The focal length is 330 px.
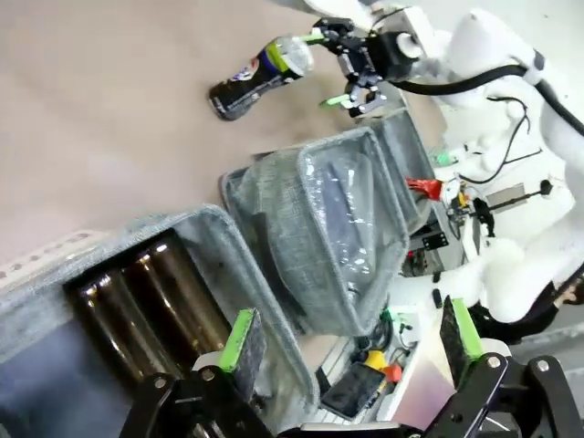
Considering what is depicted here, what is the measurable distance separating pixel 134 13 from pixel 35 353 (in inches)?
15.66

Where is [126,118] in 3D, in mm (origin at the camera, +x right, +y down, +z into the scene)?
(-170, -109, 300)

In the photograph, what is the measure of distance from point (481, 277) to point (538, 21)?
2.758m

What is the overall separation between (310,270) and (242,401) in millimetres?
251

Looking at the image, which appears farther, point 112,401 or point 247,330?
point 112,401

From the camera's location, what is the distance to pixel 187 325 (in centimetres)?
23.8

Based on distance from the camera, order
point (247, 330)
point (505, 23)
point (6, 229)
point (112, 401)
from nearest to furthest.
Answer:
point (247, 330), point (6, 229), point (112, 401), point (505, 23)

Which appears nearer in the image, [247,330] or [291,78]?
[247,330]

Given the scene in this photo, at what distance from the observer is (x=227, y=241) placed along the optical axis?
28.2 cm

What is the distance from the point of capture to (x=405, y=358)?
2.873 ft

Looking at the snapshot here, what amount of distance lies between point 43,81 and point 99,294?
0.706 feet

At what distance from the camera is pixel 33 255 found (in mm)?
189

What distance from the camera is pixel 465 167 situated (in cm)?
166.5

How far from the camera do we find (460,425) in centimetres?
6.2

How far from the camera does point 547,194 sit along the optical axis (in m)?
1.665

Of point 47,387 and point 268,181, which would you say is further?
point 268,181

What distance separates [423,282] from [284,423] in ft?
2.233

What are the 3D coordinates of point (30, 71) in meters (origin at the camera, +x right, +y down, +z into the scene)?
(-0.249, -0.145, 0.219)

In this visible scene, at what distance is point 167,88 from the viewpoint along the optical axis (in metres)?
0.349

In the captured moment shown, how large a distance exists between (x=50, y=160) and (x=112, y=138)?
0.069 meters

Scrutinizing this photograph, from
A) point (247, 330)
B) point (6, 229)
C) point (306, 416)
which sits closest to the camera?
point (247, 330)

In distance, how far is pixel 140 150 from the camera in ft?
1.002

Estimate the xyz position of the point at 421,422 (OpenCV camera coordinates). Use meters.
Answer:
(0.356, 0.549, 0.750)
